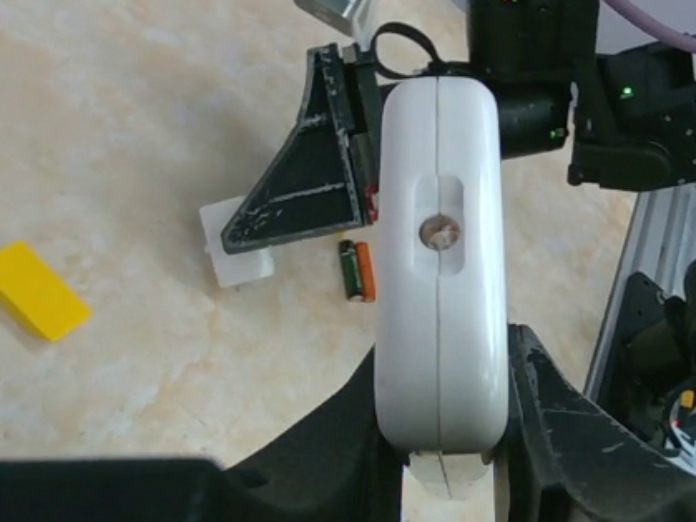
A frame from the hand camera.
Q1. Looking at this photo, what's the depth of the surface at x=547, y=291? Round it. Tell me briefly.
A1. Maybe 59 cm.

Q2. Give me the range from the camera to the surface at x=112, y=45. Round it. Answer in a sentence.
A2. I'd say 50 cm.

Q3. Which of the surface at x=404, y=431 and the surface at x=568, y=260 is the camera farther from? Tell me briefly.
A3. the surface at x=568, y=260

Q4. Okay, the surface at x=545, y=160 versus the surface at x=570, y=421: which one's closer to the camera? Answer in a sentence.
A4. The surface at x=570, y=421 is closest.

